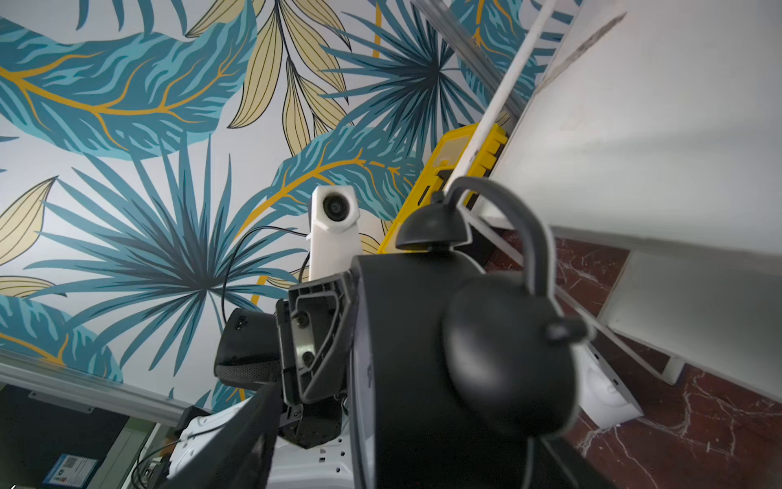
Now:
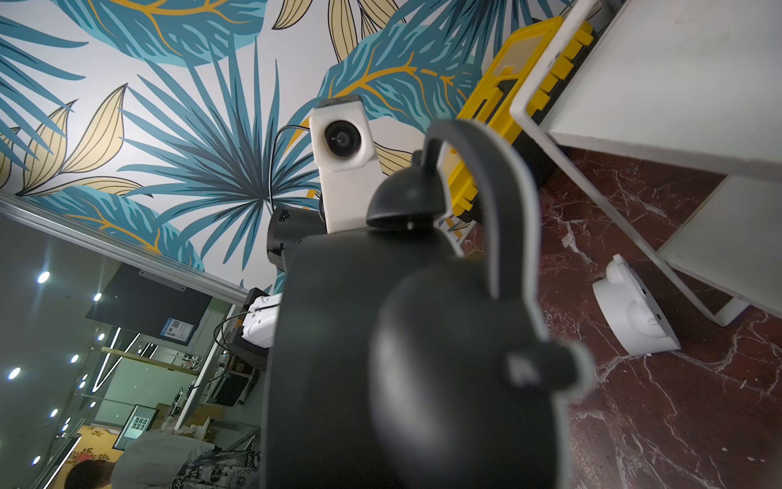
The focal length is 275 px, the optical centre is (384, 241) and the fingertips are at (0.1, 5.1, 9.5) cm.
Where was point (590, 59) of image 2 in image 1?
[505, 154]
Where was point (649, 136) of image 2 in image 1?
[564, 219]
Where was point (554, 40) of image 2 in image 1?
[473, 140]
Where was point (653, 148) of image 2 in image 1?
[568, 228]
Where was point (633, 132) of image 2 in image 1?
[552, 214]
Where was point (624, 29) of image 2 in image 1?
[527, 132]
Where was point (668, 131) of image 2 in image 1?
[579, 211]
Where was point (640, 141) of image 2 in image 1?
[557, 223]
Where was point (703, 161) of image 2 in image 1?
[610, 239]
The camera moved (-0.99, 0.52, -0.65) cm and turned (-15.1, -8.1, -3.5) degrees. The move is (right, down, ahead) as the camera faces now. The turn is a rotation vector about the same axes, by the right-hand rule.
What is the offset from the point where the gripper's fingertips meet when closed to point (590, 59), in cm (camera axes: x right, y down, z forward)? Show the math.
In image 1: (505, 154)
Lens distortion: small
With the camera's turn undone = (505, 154) rotated by (15.1, 8.1, 3.5) degrees = (585, 64)
Parallax in x = 585 − 590 = -5 px, too small to triangulate
Estimated depth ≈ 15.4 cm
Right of the camera ≈ 11.6 cm
Down from the camera ≈ -9.5 cm
Offset = (right, down, depth) − fingertips = (11.6, -9.5, 15.4) − (0.1, 5.1, 9.5) = (11.5, -14.6, 5.9) cm
If I closed now, would that point be between the fingertips? no
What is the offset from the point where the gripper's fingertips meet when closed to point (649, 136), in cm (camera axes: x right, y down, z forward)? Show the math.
In image 1: (564, 219)
Lens distortion: small, but non-square pixels can throw off triangulation
Estimated depth ≈ 11.1 cm
Right of the camera ≈ 10.8 cm
Down from the camera ≈ -3.9 cm
Offset = (right, down, depth) − fingertips = (10.8, -3.9, 11.1) − (0.1, 5.1, 9.5) = (10.7, -9.0, 1.6) cm
If I closed now, would that point be between the fingertips? no
